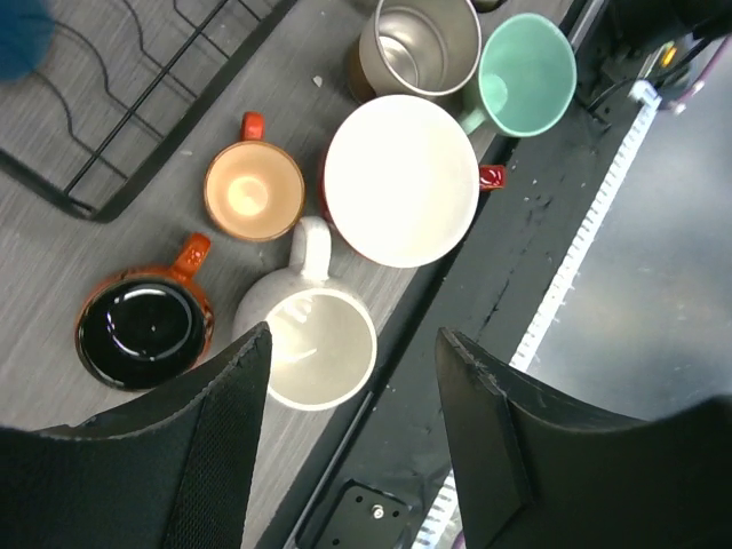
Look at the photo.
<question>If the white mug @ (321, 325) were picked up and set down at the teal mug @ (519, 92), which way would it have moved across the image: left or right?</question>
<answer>Right</answer>
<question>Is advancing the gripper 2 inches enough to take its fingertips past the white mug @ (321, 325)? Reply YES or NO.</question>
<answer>NO</answer>
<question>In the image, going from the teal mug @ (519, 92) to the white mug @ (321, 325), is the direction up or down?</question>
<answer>Down</answer>
